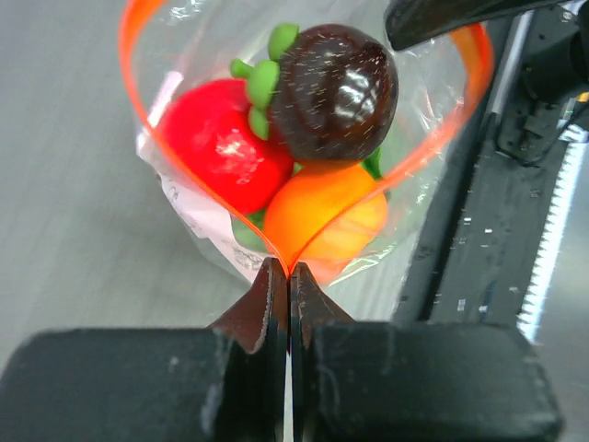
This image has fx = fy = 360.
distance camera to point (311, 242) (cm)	18.2
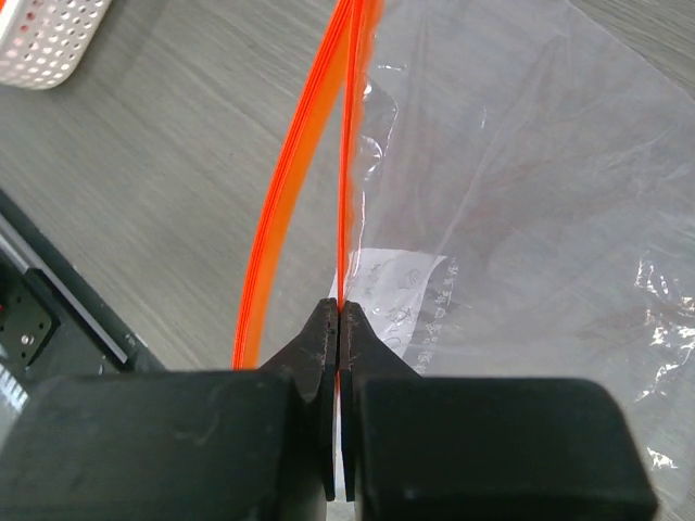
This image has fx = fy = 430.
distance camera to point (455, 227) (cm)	30.4
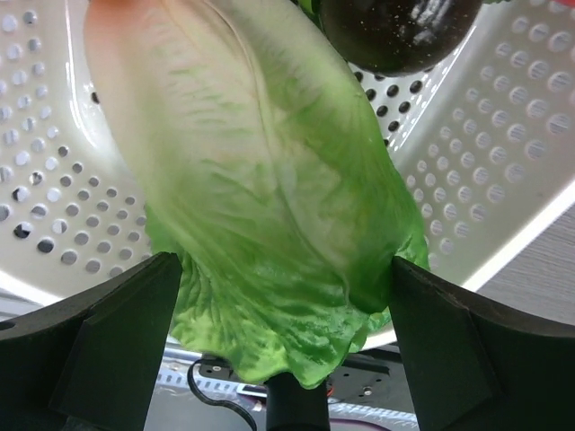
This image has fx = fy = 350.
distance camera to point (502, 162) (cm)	15.2
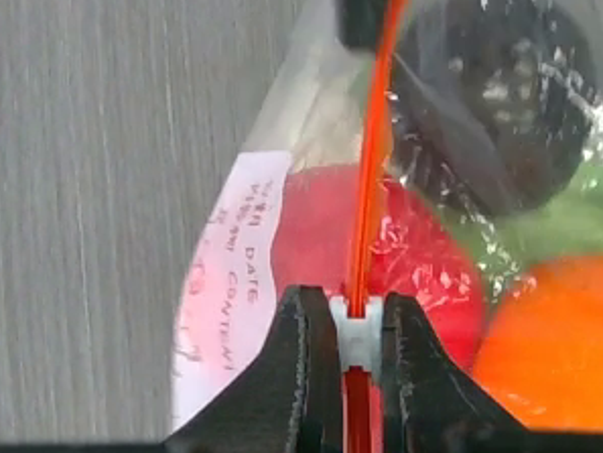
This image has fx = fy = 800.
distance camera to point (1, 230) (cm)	41.7
